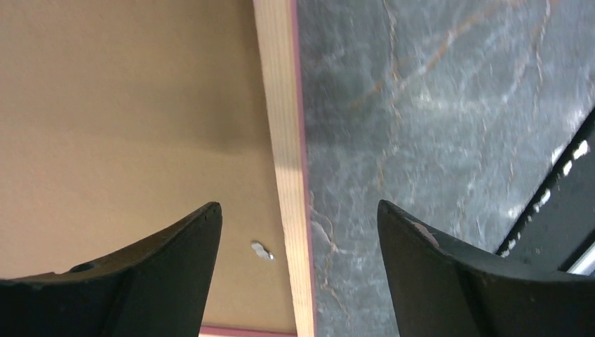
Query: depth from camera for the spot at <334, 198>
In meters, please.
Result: 0.200 m
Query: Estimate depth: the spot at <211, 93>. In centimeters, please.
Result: 16.2 cm
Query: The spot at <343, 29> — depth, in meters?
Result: 0.144 m
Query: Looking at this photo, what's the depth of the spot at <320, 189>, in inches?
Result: 7.8 in
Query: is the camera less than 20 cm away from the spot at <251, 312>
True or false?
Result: false
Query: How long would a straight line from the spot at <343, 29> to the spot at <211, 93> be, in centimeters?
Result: 7.5 cm
